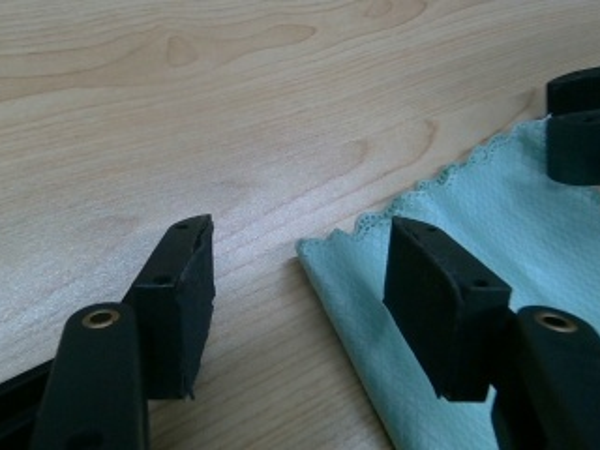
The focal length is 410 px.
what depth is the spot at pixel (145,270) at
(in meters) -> 0.071m
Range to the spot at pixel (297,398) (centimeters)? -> 10.3cm
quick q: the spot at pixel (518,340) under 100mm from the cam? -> Yep
